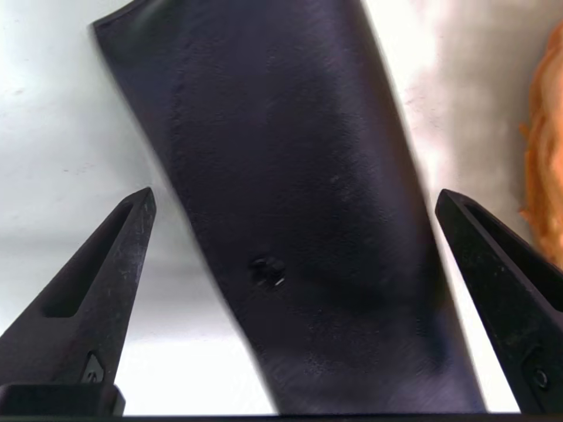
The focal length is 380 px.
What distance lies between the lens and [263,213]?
0.304 ft

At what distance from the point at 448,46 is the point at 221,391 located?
5.90 inches

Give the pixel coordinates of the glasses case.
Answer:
(295, 193)

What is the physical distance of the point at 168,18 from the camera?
0.086 meters

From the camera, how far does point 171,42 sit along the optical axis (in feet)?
0.286

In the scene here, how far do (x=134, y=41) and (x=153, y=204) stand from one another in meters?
0.050

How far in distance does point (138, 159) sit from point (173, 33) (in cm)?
5.0

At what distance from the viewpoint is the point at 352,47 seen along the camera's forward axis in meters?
0.081

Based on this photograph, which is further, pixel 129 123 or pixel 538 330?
pixel 129 123

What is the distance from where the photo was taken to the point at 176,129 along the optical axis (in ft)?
0.302

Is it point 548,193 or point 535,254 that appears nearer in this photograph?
point 535,254

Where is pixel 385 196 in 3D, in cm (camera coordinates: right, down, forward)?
(2.5, -0.3, 9.1)

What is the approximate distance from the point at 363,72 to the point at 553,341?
65 millimetres

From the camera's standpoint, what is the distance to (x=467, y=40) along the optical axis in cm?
12.8

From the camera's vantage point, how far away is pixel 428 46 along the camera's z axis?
12.7 cm

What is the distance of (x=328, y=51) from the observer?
3.14 inches

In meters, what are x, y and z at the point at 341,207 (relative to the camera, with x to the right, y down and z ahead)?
(0.014, -0.001, 0.090)
